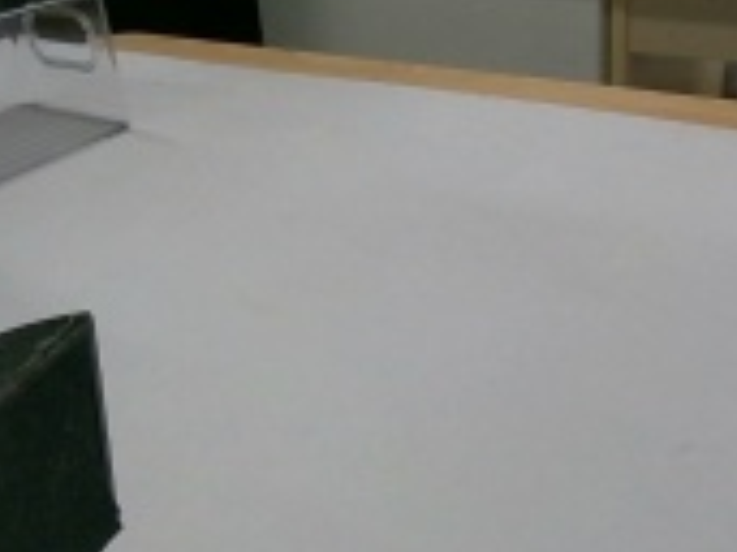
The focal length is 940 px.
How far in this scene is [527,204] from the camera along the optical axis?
373 mm

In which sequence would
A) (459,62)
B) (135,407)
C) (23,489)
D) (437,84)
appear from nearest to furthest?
(23,489)
(135,407)
(437,84)
(459,62)

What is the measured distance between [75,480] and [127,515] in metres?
0.162

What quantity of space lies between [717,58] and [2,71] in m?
1.289

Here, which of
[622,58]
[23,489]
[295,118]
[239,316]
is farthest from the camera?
[622,58]

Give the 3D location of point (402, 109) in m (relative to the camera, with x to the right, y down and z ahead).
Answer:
(0.019, -0.086, 0.488)

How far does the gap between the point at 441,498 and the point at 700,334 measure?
104mm

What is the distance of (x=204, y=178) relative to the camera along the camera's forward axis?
1.424 feet

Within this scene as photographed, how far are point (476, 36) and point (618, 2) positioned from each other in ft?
0.871

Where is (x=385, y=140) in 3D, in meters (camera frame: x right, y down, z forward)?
(0.009, -0.065, 0.453)

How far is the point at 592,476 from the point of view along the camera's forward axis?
0.761 feet

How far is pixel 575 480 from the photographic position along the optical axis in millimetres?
231

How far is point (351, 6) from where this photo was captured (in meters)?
1.804

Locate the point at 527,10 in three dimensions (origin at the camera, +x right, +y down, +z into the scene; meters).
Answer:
(0.275, -0.453, 1.591)

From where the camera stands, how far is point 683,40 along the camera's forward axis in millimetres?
1496

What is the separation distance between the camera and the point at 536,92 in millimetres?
561

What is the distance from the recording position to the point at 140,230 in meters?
0.391

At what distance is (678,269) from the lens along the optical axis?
316mm

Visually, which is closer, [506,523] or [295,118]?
[506,523]

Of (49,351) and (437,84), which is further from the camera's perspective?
(437,84)

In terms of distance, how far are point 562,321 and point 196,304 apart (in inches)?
5.01
